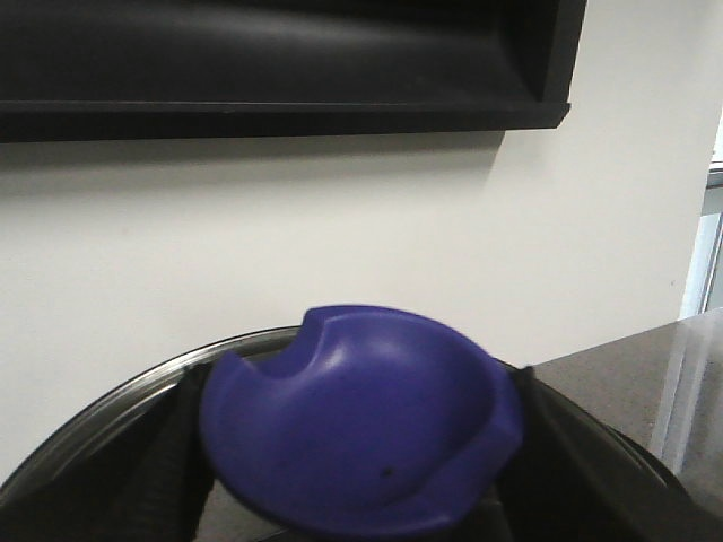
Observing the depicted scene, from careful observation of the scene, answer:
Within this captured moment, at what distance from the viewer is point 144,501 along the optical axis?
0.232 feet

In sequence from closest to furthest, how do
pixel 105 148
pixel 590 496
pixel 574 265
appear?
pixel 590 496, pixel 105 148, pixel 574 265

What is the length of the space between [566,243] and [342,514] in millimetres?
618

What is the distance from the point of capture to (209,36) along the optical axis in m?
0.37

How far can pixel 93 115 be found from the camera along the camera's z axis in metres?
0.31

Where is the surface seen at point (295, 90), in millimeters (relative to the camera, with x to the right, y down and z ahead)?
(-47, -110, 390)

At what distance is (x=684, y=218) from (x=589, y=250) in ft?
0.60

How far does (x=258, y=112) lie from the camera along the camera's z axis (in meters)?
0.36

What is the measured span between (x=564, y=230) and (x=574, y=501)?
60.6cm

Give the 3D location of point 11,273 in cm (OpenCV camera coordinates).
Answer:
(-23.5, 1.7, 37.8)

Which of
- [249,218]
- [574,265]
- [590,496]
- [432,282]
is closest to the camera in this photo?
[590,496]

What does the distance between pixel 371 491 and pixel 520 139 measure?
0.53m

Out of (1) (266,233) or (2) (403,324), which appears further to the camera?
(1) (266,233)

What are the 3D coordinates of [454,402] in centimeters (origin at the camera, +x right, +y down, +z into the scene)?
(1.7, 2.9, 10.5)

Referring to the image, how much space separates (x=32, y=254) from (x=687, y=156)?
0.73 metres

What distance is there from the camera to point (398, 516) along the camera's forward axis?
0.09 meters

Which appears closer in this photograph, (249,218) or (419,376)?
(419,376)

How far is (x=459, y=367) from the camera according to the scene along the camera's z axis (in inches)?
4.36

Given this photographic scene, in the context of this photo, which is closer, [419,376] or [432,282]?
[419,376]

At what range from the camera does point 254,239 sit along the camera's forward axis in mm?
459

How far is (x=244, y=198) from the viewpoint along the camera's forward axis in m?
0.45

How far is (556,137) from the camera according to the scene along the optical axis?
1.958ft

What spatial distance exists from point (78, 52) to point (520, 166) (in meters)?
0.42
